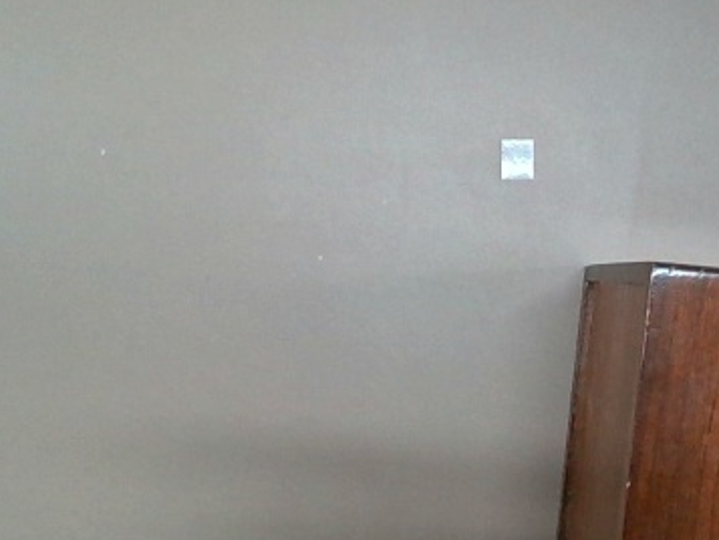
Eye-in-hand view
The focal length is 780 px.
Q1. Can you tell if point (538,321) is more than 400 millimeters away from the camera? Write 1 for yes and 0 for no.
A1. 1

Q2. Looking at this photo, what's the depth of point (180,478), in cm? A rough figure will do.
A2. 62 centimeters from the camera.

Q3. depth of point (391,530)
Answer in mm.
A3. Roughly 599 millimeters.

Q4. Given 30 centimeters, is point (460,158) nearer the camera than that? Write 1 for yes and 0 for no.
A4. 0

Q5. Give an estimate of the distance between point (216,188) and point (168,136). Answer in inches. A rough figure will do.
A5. Just about 2 inches.

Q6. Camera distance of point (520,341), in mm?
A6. Somewhere near 589 millimeters.

